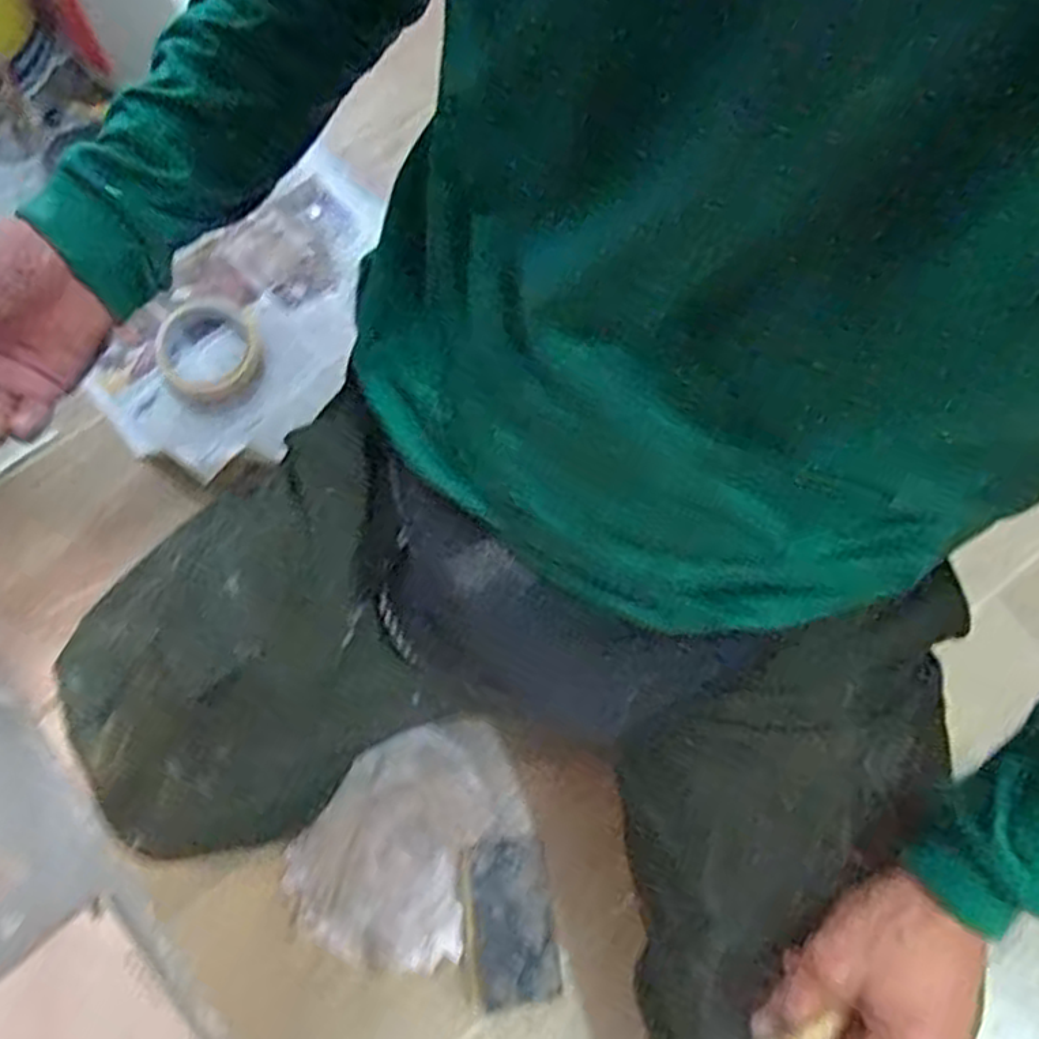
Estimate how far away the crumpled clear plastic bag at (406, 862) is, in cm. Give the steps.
Edge pixels: (481, 722), (346, 961)
Real size ≈ 21.9 cm
Apparent size = √((481 - 346)² + (961 - 722)²) = 274 px
Focal length ≈ 920 px
Distance from the camera = focal length × real size / apparent size = 920 × 21.9 / 274 = 73.5 cm
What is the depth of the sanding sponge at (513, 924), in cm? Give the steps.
Edge pixels: (495, 838), (524, 1006)
Real size ≈ 13.3 cm
Apparent size = √((524 - 495)² + (1006 - 838)²) = 170 px
Distance from the camera = focal length × real size / apparent size = 920 × 13.3 / 170 = 72.0 cm
